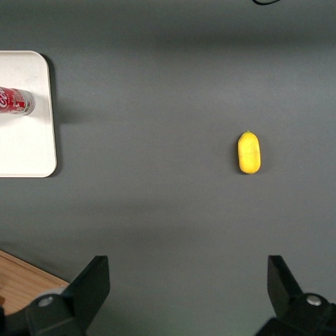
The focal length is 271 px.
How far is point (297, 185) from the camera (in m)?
0.599
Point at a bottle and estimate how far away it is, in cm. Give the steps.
Location: (3, 99)
Edges: (2, 112), (5, 87)
Apparent span = √((5 − 2)² + (112 − 87)²) = 25 px
Physical span ≈ 4.8 cm
Depth = focal length × physical span / apparent span = 271 × 4.8 / 25 = 52.0 cm
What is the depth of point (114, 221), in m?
0.612
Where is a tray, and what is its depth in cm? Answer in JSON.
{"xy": [17, 147], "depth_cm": 58.5}
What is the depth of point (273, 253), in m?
0.624
